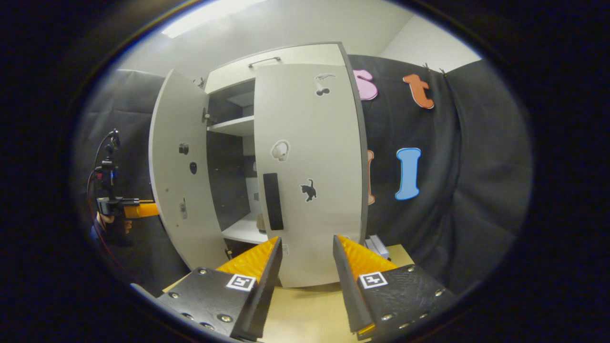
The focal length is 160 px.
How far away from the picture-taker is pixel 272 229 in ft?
1.23

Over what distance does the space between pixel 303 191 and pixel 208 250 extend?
0.42m

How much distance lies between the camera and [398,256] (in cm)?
68.1

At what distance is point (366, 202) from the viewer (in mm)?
387

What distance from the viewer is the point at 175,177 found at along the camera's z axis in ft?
1.04

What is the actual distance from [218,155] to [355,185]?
0.51 meters

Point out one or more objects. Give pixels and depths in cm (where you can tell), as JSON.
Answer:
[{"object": "pale wooden table", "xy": [310, 309]}, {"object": "tall grey shoe cabinet", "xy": [267, 62], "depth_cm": 38.1}, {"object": "black bar handle", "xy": [271, 201], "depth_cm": 36.4}]

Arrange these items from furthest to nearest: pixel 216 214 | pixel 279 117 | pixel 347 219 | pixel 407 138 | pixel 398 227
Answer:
1. pixel 398 227
2. pixel 407 138
3. pixel 216 214
4. pixel 347 219
5. pixel 279 117

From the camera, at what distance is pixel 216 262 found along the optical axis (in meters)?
0.42

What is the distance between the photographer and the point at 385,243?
78.8 cm

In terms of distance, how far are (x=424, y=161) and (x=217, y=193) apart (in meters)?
0.99

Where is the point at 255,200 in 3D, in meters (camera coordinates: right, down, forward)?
(-0.268, 0.156, 0.793)

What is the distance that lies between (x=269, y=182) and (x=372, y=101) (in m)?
0.69

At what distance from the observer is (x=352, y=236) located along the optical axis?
0.40m

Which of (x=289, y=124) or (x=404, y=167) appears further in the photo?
(x=404, y=167)

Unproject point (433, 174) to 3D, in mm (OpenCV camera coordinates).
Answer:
(701, -4, 635)

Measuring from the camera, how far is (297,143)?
35.2cm

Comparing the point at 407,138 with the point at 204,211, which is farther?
the point at 407,138
